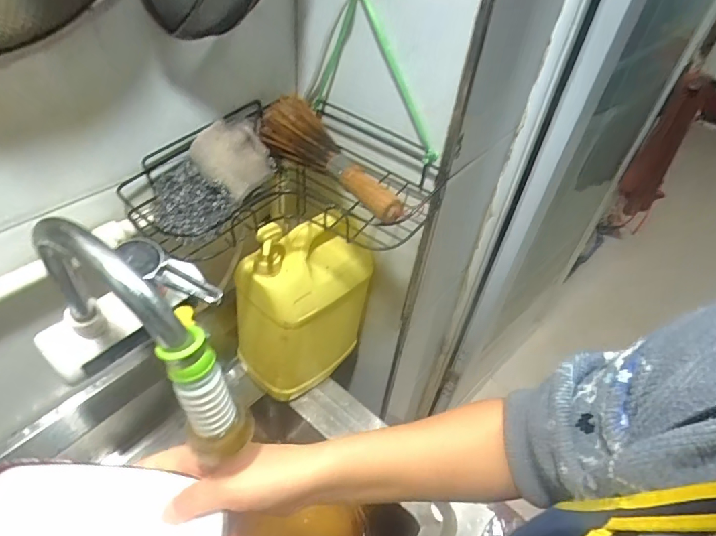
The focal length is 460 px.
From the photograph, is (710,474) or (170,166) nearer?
(710,474)

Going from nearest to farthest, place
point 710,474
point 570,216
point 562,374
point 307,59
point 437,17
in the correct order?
1. point 710,474
2. point 562,374
3. point 437,17
4. point 307,59
5. point 570,216

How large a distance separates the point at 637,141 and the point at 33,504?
5.097 feet

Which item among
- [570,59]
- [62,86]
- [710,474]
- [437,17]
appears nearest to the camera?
[710,474]

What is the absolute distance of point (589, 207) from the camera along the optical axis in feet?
5.105

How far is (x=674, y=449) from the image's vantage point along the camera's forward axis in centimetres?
22.1

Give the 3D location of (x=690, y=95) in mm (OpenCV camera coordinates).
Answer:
(838, -435, 1146)

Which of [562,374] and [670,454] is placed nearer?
[670,454]

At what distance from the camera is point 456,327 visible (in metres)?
1.039

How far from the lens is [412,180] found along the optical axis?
56.2 cm

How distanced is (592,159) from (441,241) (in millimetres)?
786

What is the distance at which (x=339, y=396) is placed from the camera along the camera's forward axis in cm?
73.9

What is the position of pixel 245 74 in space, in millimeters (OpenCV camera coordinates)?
(-135, -230, 543)

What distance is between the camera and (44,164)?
44.0 cm

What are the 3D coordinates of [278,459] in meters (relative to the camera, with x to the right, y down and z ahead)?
(-0.062, 0.150, 0.356)

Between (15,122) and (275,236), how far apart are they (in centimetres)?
26.5

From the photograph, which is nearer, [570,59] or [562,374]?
[562,374]

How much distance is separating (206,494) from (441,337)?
767 mm

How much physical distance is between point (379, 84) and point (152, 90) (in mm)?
244

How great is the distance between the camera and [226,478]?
0.339m

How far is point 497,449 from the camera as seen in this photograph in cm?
40.2

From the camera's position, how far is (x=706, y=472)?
0.220 m

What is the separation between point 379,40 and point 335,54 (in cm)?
9.2
